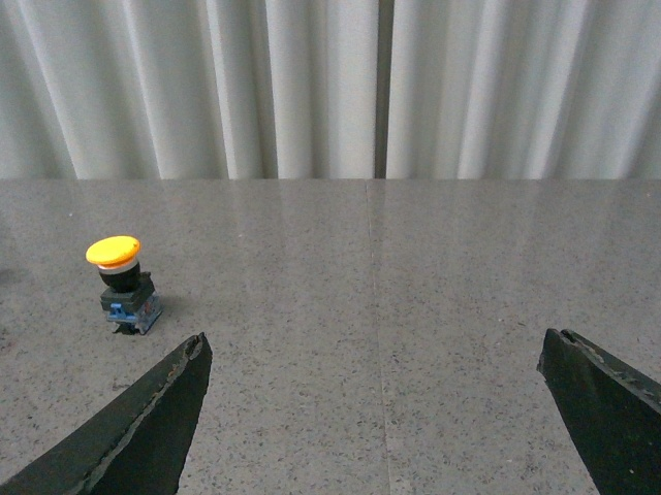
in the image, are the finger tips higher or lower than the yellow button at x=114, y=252 Lower.
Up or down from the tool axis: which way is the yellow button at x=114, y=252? Down.
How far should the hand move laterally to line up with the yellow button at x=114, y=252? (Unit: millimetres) Left: 178 millimetres.
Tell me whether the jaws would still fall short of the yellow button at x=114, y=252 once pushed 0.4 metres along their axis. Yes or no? No.
